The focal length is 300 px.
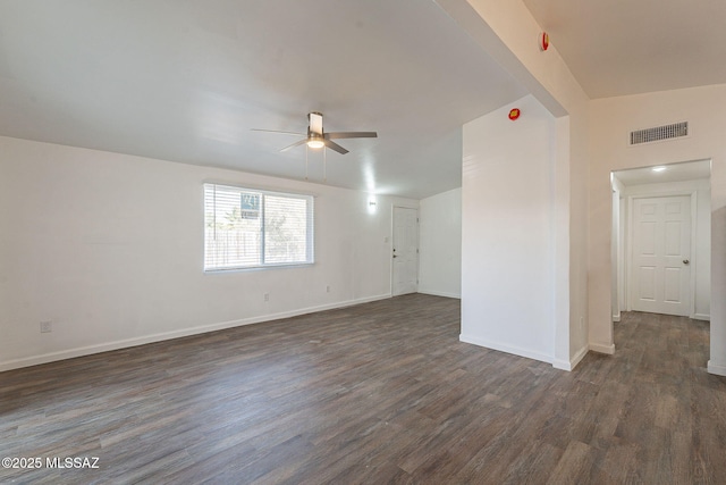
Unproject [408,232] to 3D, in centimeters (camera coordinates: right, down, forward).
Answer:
(116, -26, 768)

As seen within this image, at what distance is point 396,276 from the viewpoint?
24.1 feet

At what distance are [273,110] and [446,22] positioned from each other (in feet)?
5.93

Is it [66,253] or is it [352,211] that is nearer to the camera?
[66,253]

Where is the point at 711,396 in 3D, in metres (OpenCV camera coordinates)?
(2.95, 1.31, 2.57)

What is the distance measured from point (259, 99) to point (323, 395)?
9.16 feet

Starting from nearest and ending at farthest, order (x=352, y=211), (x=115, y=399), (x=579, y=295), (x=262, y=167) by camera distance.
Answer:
1. (x=115, y=399)
2. (x=579, y=295)
3. (x=262, y=167)
4. (x=352, y=211)

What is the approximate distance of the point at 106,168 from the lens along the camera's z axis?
3.66 metres

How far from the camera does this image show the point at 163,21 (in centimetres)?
201

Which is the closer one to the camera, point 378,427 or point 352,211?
point 378,427

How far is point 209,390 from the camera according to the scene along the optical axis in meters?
2.72

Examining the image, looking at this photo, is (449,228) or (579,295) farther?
(449,228)

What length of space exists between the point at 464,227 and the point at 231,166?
3.46 m

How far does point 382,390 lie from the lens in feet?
8.91

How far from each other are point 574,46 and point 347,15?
198cm

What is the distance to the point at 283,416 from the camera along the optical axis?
7.59ft

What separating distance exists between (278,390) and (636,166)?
14.5 ft

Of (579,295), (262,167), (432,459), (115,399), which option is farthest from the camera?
(262,167)

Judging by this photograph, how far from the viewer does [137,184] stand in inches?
153

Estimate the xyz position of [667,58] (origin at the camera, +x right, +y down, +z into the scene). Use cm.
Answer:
(264, -159, 263)

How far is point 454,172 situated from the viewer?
589 cm

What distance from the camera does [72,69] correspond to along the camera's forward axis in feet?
7.57

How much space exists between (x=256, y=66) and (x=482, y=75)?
6.80 ft
